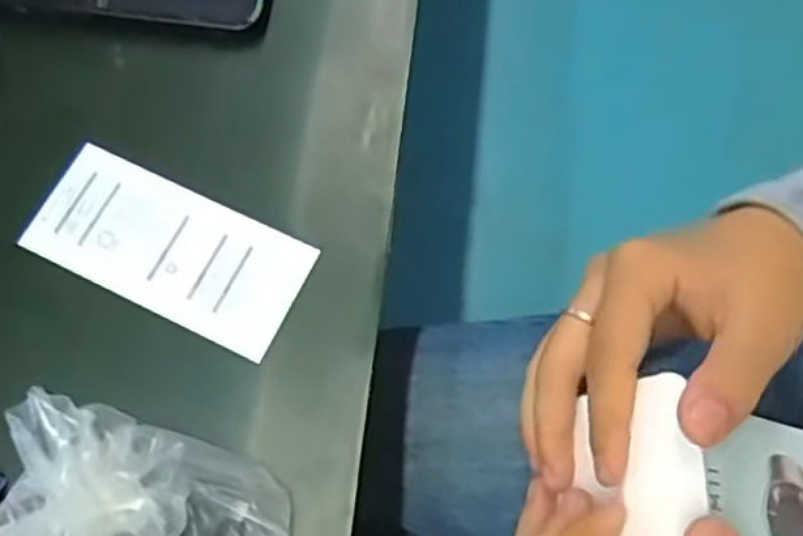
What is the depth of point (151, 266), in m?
0.330
